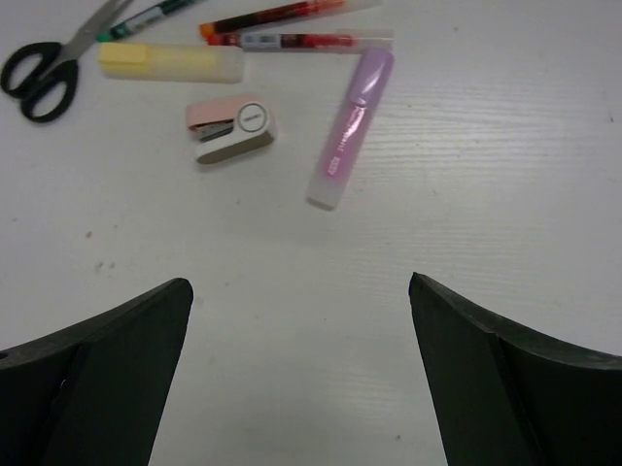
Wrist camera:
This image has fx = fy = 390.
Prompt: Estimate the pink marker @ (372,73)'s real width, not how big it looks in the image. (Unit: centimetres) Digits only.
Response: 2.5

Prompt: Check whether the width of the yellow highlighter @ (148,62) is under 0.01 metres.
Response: No

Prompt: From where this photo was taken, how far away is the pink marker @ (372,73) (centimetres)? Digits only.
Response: 27.4

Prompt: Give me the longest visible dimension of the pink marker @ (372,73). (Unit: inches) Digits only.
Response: 4.8

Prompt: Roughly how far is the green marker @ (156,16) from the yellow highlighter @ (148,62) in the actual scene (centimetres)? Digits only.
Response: 4.1

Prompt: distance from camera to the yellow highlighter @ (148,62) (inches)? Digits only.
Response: 11.5

